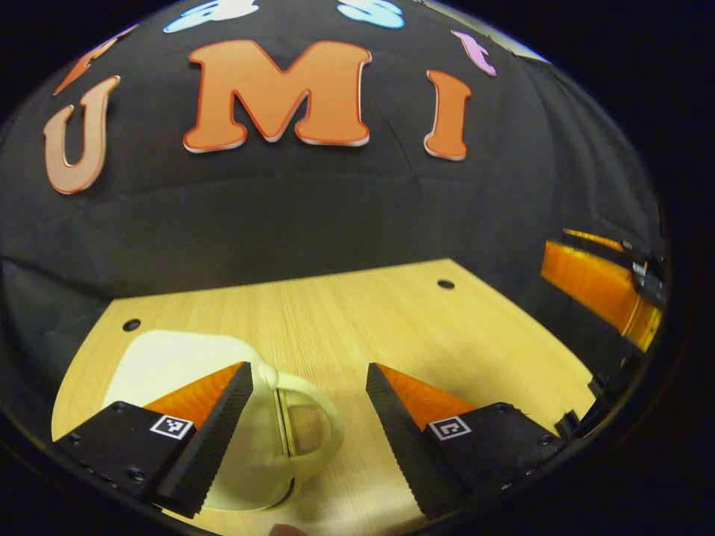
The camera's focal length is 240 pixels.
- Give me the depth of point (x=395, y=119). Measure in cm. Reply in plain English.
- Depth: 44.1 centimeters.
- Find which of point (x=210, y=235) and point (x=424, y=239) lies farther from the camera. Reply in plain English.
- That's point (x=424, y=239).
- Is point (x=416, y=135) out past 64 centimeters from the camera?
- No
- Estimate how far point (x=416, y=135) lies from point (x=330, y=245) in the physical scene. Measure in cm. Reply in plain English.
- Around 37.6 centimeters.
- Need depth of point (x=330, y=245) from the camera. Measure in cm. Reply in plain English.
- The camera is 57.9 centimeters from point (x=330, y=245).
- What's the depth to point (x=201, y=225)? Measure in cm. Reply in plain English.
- It's roughly 44.2 centimeters from the lens.
